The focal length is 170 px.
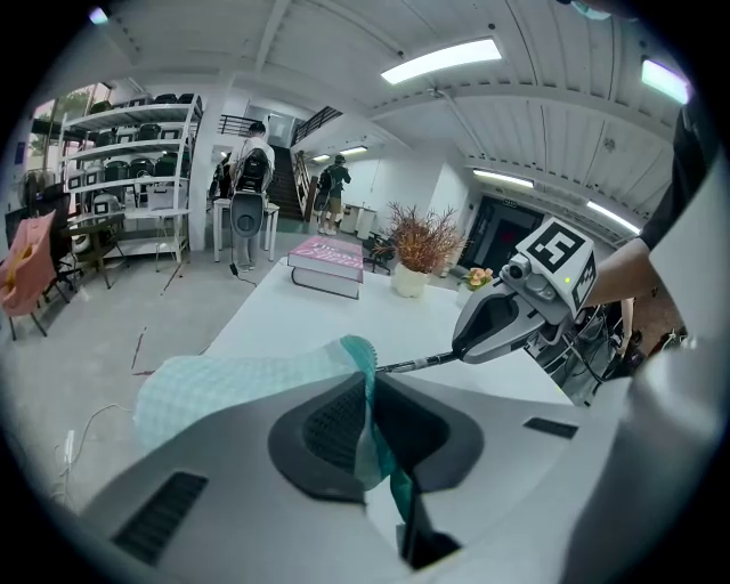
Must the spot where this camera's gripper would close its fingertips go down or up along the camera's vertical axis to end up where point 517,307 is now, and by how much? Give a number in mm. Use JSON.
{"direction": "up", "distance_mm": 35}

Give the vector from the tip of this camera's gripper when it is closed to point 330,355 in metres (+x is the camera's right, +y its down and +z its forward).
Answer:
(-0.057, 0.032, 0.110)

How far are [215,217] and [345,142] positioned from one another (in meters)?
4.133

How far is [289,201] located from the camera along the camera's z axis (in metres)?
4.335

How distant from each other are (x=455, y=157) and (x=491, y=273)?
373.4 centimetres

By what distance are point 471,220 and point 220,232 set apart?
568.9 centimetres

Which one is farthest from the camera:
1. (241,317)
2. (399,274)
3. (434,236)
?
(399,274)

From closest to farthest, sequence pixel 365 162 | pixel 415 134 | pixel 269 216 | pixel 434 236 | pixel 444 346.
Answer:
pixel 444 346
pixel 434 236
pixel 269 216
pixel 415 134
pixel 365 162

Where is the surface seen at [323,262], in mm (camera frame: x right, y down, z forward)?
(-92, -61, 355)

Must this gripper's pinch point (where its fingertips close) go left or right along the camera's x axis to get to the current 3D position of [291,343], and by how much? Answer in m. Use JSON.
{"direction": "left", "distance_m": 0.116}

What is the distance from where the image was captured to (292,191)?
452.7 cm

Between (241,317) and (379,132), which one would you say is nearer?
(241,317)

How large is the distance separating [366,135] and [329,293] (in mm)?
4629

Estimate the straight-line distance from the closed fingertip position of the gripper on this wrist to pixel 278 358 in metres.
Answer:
0.155

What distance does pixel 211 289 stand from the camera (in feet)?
4.480

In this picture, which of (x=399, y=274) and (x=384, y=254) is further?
(x=384, y=254)

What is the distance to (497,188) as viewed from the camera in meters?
3.365

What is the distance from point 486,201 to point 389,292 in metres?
5.678

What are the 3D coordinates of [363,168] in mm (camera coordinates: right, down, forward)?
(-101, -3258, 3969)

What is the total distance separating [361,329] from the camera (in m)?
0.309

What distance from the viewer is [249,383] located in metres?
0.154

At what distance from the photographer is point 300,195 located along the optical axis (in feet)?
15.062

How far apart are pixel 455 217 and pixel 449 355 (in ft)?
14.796

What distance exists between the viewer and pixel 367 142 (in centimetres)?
351.0

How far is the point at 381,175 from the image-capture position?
3.639 metres

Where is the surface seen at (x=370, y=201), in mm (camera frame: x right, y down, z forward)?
(74, -2240, 3971)

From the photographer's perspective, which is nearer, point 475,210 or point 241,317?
point 241,317
